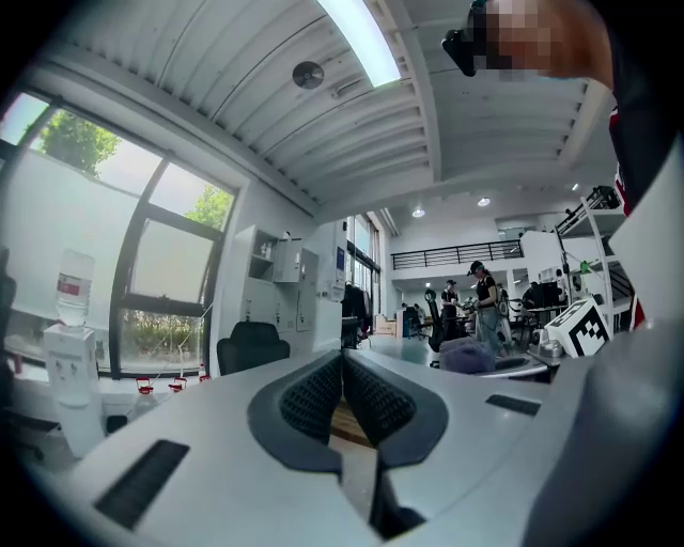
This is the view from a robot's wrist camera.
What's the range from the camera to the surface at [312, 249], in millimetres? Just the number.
2702
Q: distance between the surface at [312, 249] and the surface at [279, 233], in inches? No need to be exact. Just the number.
28
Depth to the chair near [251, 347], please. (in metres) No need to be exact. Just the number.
1.04
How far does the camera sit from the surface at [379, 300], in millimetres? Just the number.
5604
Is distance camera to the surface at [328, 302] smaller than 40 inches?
nope
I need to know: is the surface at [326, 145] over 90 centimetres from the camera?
yep
